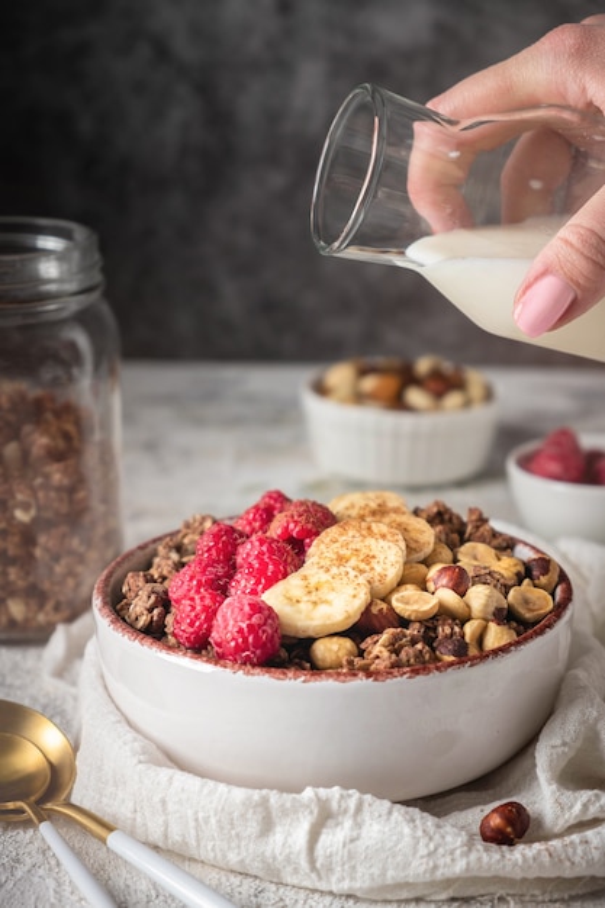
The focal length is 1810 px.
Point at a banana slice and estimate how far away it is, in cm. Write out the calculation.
Location: (318, 599)
Endpoints: (270, 605), (370, 592)
Span in the image = √((370 - 270)² + (605 - 592)²) = 101 px
Actual span ≈ 3.1 cm
Depth = focal length · actual span / span in the image = 1810 · 3.1 / 101 = 55.6 cm
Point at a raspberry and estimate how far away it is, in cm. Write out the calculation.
Location: (245, 630)
Endpoints: (228, 596), (263, 663)
Span in the image = √((263 - 228)² + (663 - 596)²) = 76 px
Actual span ≈ 2.3 cm
Depth = focal length · actual span / span in the image = 1810 · 2.3 / 76 = 54.8 cm
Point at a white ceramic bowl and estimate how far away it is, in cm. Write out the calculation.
Location: (332, 707)
Endpoints: (110, 694), (546, 715)
Span in the image = √((546 - 110)² + (715 - 694)²) = 437 px
Actual span ≈ 13.3 cm
Depth = focal length · actual span / span in the image = 1810 · 13.3 / 437 = 55.1 cm
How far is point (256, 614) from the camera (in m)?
0.546
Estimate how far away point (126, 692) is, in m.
0.577
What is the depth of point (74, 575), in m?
0.705
